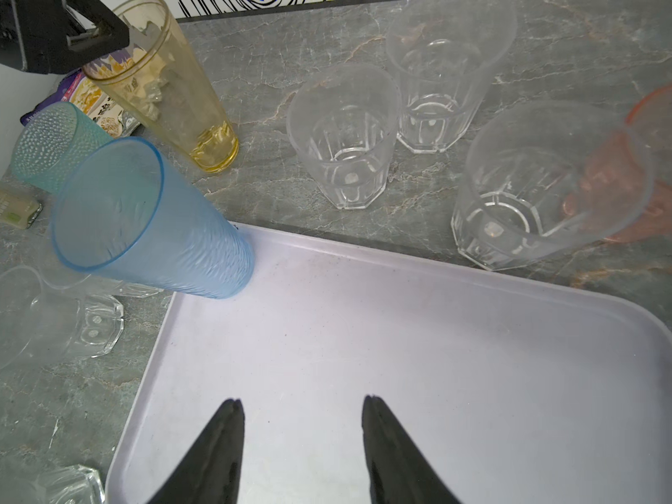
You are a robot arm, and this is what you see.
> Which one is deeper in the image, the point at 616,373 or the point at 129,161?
The point at 616,373
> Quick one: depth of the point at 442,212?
About 26.8 cm
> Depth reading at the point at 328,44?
About 35.2 cm
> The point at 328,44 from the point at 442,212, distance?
About 24.7 cm
